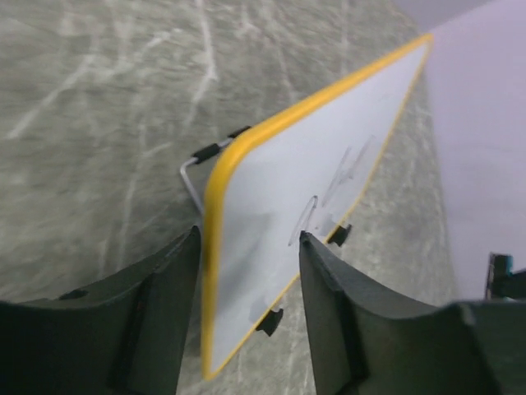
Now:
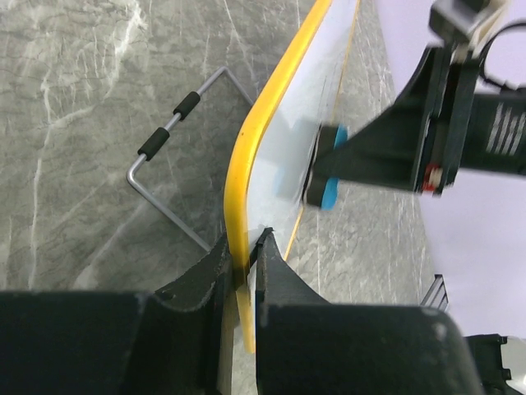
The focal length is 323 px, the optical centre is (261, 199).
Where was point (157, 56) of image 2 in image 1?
[222, 102]
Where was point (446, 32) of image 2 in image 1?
moved
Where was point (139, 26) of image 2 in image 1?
[211, 79]
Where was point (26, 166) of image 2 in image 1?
[124, 185]
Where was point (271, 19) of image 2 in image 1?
[318, 69]
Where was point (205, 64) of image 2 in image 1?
[260, 109]
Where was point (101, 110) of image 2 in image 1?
[178, 145]
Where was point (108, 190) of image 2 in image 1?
[177, 207]
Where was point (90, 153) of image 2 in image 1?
[167, 178]
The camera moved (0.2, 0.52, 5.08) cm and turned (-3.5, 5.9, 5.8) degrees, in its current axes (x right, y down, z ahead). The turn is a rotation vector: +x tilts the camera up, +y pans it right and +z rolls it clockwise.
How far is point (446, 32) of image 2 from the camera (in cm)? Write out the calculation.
In image 1: it moved, so can't triangulate
Depth by eye: about 21.6 cm
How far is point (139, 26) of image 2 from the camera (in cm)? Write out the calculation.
In image 1: (211, 79)
Lens distortion: small
Without the rotation = (211, 79) rotated by (3.5, -5.9, -5.8) degrees = (161, 61)
Shift in y = 61 - 26 = 35 px
Pixels from centre = 61 - 199 = -138 px
Depth = (focal length * move down - pixels from centre * move ahead) / shift = (323 * 0.52 - (-138) * 5.08) / 35 = (167.96 - (-701.04)) / 35 = 869 / 35 = 24.8 cm
